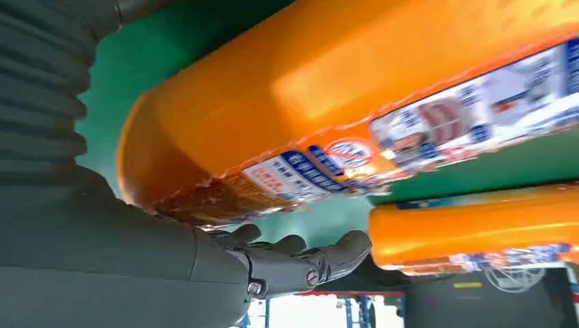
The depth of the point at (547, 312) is 0.73 metres.
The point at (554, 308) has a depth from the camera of 0.72 metres.
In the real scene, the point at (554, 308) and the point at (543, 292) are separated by 0.04 metres, point to point.
